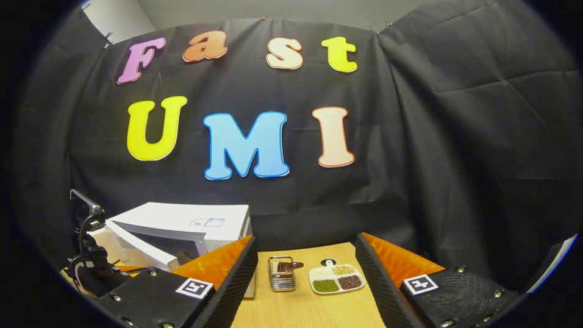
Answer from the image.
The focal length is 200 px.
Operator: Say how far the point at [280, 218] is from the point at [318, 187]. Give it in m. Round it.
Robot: 0.21 meters
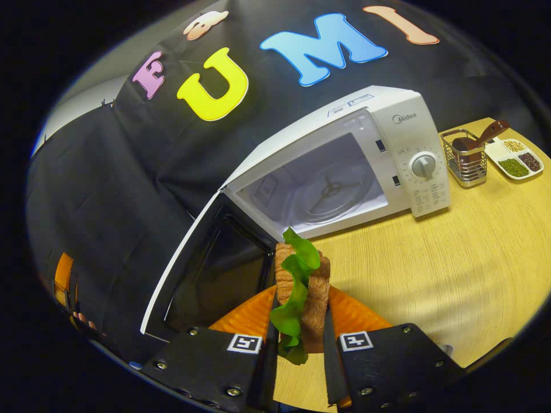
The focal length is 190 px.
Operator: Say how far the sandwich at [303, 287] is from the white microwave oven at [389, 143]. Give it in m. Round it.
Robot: 0.22 meters
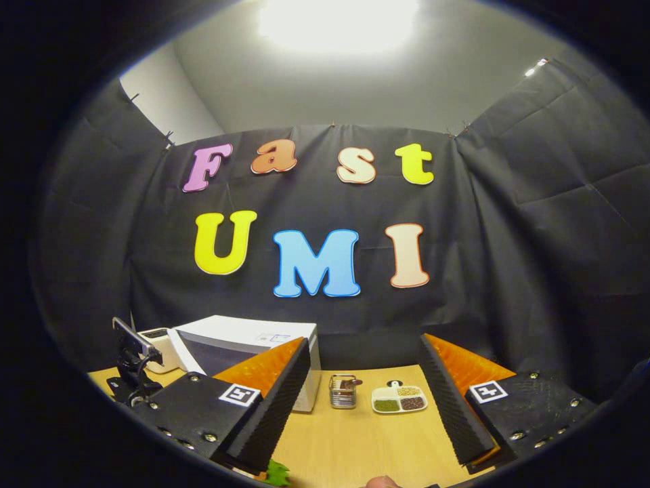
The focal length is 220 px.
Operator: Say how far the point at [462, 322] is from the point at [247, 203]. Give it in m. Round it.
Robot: 1.09 meters
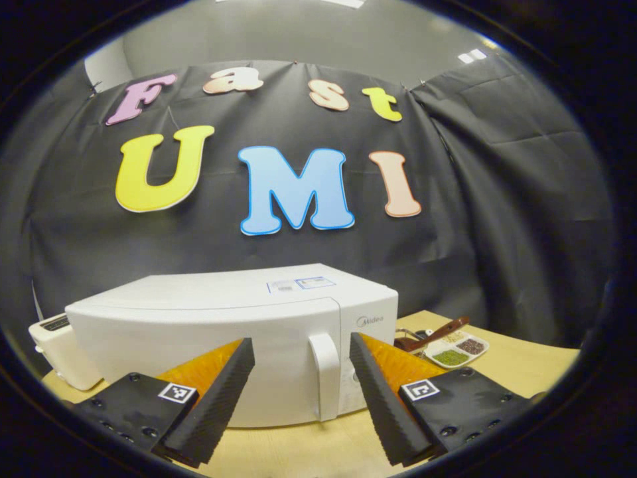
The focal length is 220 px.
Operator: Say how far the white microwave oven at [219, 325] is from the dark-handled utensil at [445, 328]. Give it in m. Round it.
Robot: 0.33 meters
